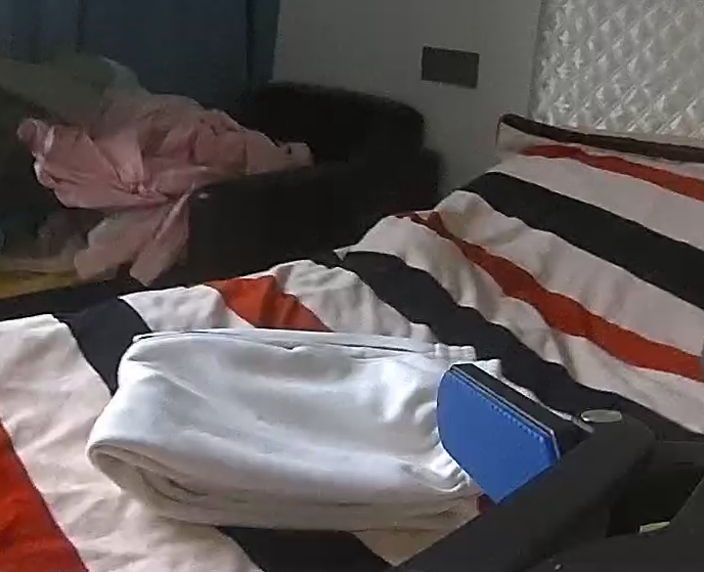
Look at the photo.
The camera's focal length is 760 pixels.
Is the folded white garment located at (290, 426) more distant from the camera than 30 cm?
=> Yes.
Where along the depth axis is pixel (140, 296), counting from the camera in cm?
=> 92.6
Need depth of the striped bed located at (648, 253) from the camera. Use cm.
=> 112.1
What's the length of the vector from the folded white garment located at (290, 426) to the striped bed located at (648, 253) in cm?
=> 70.4
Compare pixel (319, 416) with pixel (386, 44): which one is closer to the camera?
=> pixel (319, 416)
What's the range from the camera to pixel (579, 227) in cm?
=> 120.2
